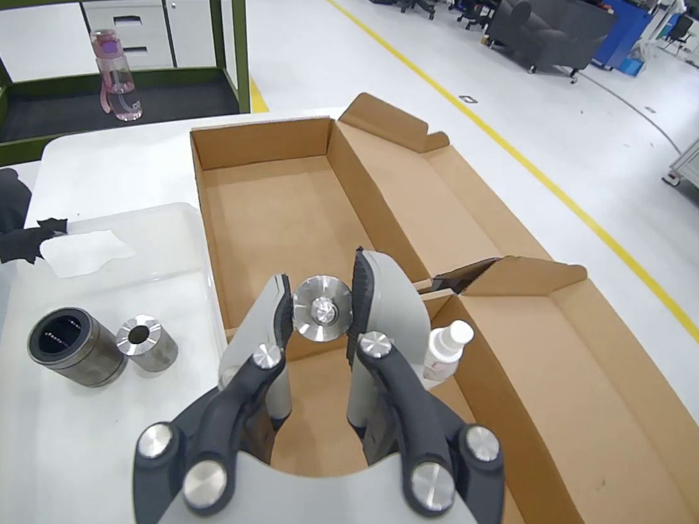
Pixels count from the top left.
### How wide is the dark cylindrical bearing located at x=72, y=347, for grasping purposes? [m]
It measures about 0.055 meters.

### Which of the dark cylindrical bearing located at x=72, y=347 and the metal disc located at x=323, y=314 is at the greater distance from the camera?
It would be the dark cylindrical bearing.

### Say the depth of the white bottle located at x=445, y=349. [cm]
20.9 centimeters, roughly.

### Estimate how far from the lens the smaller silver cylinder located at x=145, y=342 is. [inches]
Approximately 10.5 inches.

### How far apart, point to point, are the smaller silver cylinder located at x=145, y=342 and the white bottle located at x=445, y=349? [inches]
Straight line: 10.0 inches.

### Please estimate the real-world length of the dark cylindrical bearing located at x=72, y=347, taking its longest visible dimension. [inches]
close to 3.3 inches

